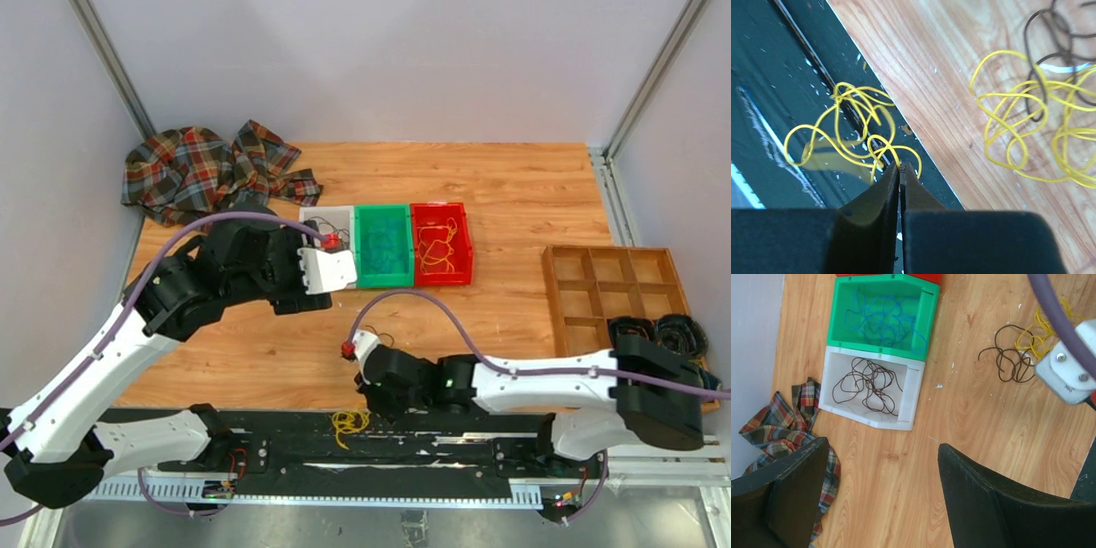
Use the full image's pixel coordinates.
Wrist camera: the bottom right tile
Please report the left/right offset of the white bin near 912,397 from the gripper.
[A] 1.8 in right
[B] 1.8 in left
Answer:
A
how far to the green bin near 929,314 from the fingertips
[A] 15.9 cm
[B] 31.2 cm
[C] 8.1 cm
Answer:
B
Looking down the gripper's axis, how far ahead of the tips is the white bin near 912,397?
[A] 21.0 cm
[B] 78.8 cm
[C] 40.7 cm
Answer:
A
